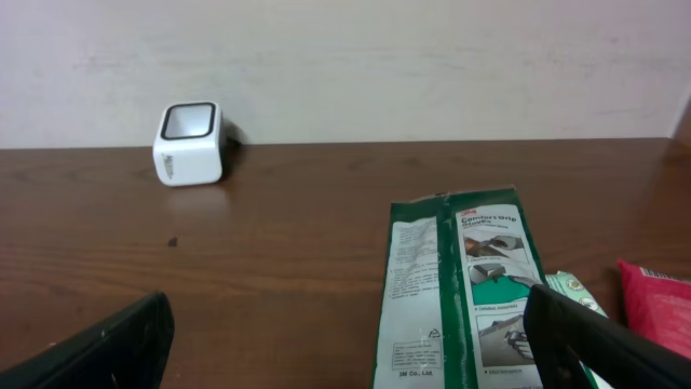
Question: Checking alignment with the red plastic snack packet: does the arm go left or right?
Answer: right

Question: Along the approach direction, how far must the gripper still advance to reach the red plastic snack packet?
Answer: 14.0 centimeters

